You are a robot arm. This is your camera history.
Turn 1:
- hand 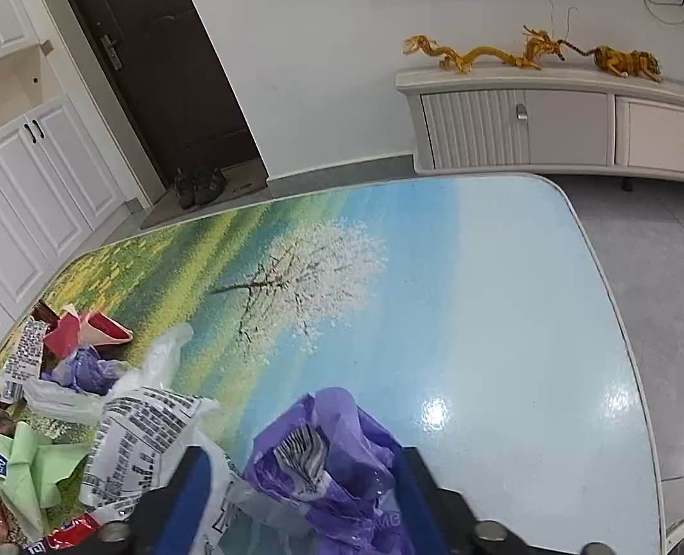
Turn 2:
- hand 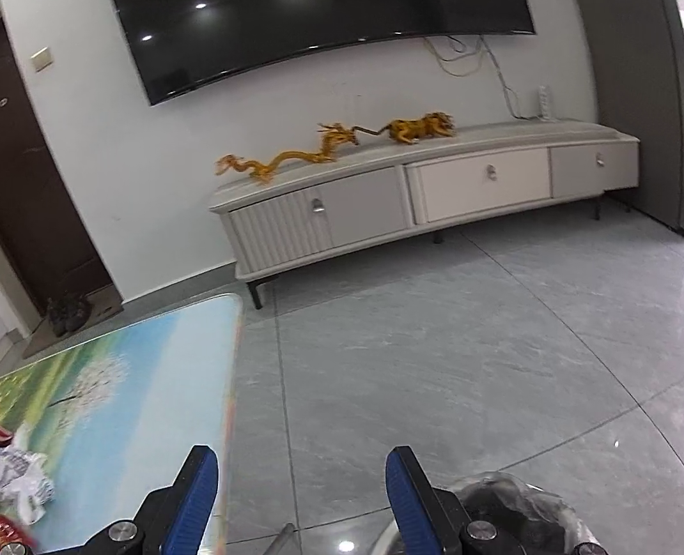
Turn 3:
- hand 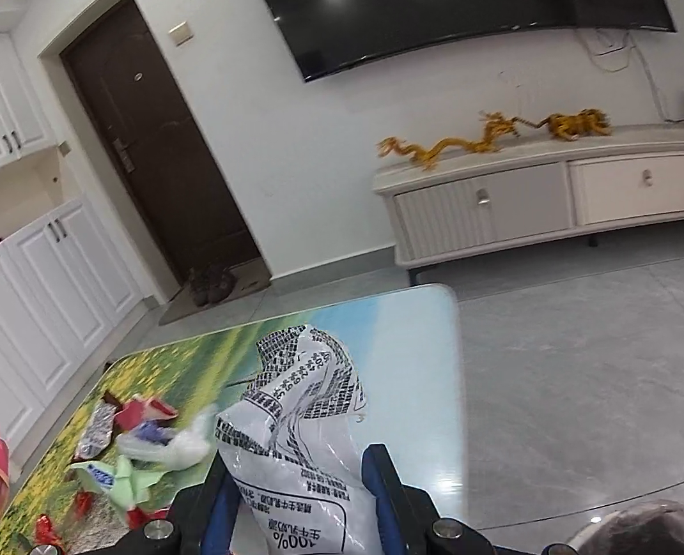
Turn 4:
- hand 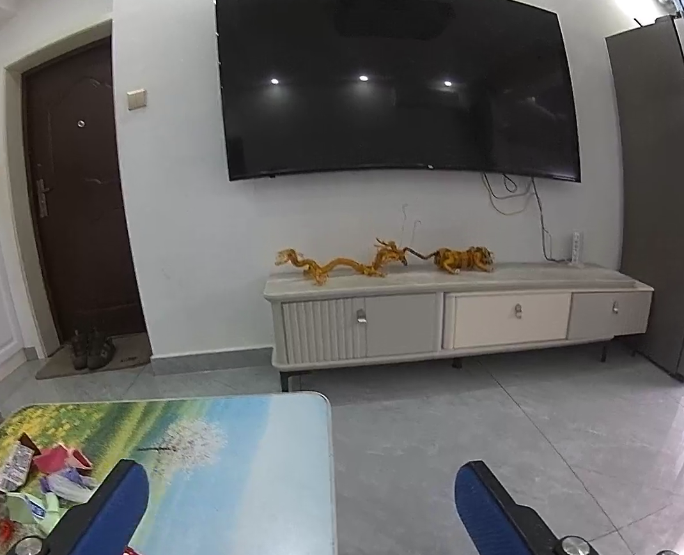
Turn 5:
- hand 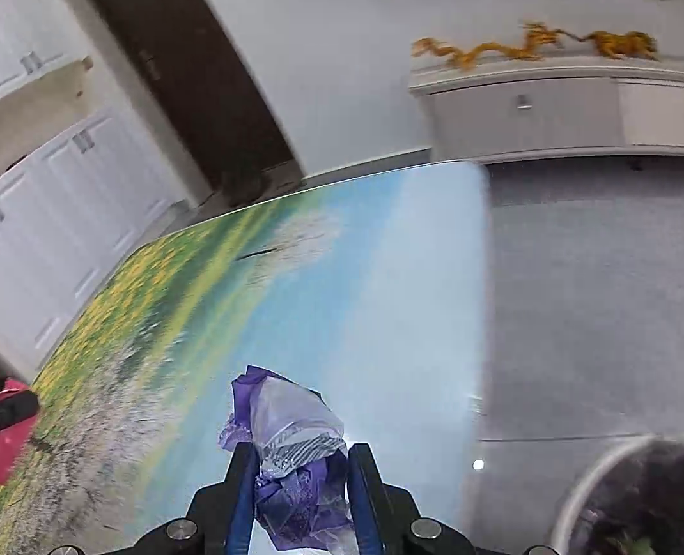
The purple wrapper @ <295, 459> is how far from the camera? Around 10.2cm
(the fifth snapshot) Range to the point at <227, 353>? Around 29.0cm
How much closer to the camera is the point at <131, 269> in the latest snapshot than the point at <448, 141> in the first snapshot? 47.6cm
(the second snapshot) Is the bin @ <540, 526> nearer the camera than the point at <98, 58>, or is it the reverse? The bin @ <540, 526>
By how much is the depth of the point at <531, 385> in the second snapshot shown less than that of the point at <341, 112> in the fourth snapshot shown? 62.3cm
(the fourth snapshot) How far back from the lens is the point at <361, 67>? Around 140.5cm
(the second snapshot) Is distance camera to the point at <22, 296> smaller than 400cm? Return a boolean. True
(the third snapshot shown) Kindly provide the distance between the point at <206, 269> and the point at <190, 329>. Around 39.8cm
